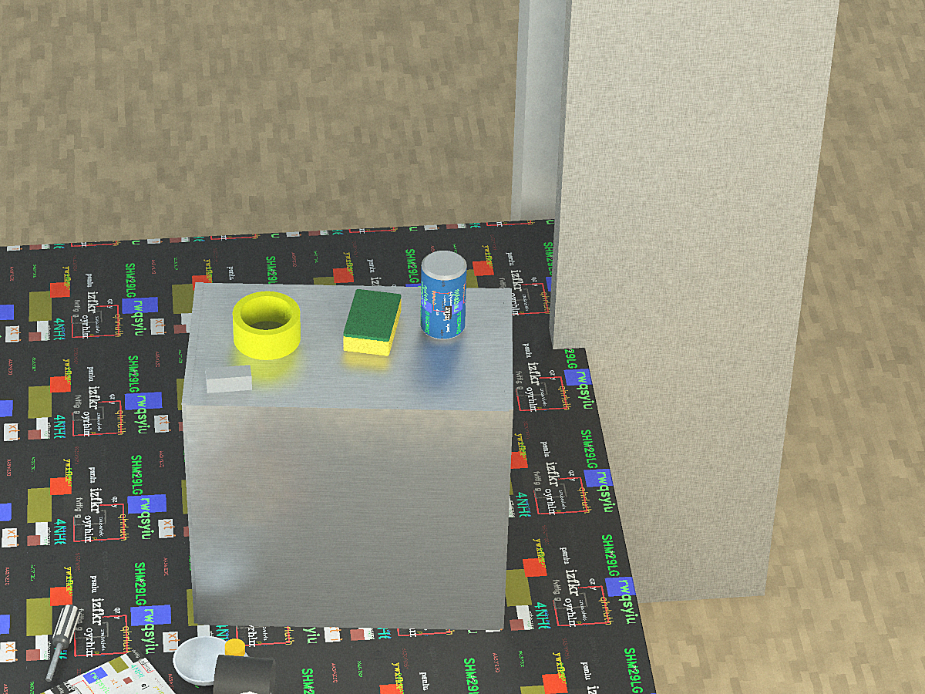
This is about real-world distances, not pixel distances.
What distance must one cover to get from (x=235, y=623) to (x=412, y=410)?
1.711 ft

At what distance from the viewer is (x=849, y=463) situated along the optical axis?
5.76 m

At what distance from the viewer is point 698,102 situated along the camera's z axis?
15.452 ft

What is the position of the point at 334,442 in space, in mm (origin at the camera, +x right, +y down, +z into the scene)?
(-186, 138, 4271)

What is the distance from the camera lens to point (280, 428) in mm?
4253

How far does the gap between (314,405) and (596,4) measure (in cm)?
81.5

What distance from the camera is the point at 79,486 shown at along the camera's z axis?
4.75 m

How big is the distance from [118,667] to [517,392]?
888 mm

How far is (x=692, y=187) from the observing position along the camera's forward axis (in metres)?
4.82

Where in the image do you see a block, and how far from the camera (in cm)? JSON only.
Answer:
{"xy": [228, 379], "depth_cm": 423.3}

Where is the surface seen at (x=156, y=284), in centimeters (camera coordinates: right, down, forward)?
(-53.3, -10.9, 513.3)

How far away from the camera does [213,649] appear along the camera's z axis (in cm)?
446.9

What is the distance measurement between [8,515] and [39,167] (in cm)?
185.4

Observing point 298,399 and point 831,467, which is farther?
point 831,467

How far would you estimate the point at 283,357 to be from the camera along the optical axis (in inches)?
169.57

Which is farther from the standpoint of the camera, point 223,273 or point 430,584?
point 223,273

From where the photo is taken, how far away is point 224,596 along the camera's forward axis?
448.2cm
